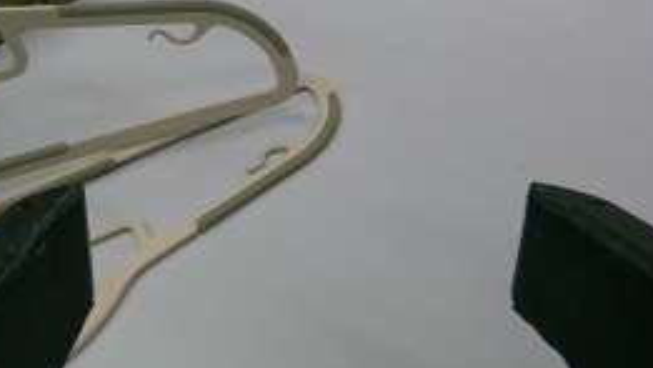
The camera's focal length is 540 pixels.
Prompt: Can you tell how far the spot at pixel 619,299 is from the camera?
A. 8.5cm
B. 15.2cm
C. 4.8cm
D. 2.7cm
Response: A

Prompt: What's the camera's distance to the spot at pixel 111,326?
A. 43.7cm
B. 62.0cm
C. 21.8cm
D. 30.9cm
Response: C

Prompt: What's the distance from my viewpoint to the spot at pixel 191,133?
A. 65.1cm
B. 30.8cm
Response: B

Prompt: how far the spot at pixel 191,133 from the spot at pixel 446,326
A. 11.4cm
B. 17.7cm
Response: B

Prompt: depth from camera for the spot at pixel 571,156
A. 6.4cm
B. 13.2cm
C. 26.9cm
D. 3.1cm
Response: C

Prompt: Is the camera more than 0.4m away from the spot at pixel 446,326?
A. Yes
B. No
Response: B

